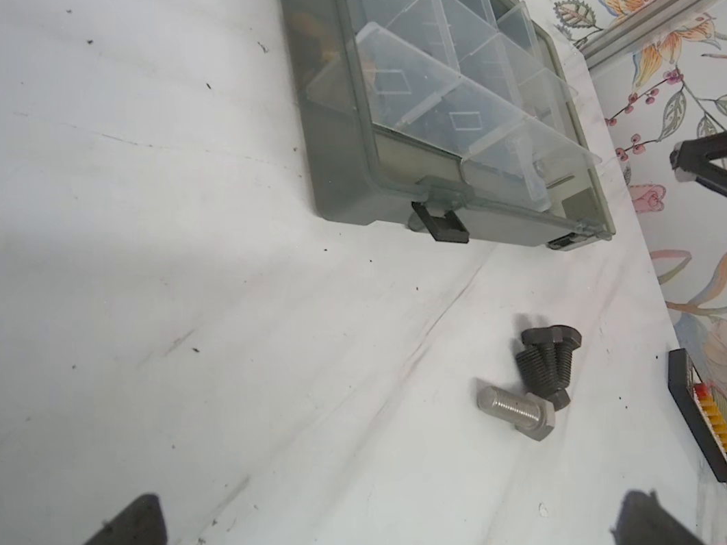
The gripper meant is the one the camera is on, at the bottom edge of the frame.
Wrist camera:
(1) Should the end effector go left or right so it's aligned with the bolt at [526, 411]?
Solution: right
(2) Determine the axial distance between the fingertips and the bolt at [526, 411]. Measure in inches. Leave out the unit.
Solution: 5.7
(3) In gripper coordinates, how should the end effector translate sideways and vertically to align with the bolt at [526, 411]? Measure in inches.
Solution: 3.2 to the right and 4.4 down
